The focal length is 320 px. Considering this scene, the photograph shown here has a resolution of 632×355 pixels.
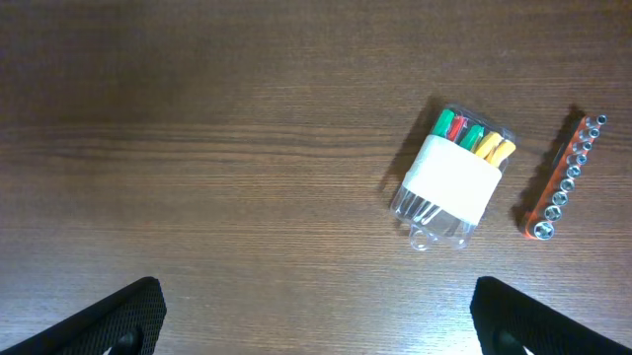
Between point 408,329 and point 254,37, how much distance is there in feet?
1.038

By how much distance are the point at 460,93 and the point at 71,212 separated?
1.314ft

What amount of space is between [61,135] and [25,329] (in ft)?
0.643

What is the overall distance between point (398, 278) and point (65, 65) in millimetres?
399

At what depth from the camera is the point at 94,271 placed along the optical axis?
1.030ft

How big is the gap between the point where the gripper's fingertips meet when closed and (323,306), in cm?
22.0

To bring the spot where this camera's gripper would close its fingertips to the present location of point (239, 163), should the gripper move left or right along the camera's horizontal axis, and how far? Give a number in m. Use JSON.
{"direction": "left", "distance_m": 0.071}

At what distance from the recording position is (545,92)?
0.297 meters

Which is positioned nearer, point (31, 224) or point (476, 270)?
point (476, 270)

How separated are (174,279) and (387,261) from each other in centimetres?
20.4

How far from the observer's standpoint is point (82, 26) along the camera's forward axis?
0.334 m

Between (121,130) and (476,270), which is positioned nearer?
(476,270)

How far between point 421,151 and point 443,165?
2.3 centimetres

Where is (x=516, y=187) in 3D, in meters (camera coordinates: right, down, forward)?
(0.187, 0.011, 0.293)

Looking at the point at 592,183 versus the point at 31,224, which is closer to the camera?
the point at 592,183

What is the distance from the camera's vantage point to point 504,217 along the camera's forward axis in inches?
11.48

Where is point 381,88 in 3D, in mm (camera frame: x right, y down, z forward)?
(66, -85, 307)

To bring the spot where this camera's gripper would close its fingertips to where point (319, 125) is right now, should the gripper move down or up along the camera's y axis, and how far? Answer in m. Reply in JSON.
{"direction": "up", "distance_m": 0.084}

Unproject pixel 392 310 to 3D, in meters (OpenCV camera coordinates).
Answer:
(0.073, 0.123, 0.293)

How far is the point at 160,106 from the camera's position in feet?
1.053

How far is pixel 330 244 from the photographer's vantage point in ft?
0.987

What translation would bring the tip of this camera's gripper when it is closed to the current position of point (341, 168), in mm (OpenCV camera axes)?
(27, -43, 210)

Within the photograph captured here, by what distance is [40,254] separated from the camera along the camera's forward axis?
1.046 ft

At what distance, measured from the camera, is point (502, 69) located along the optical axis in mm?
301

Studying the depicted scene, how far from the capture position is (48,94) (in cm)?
33.1
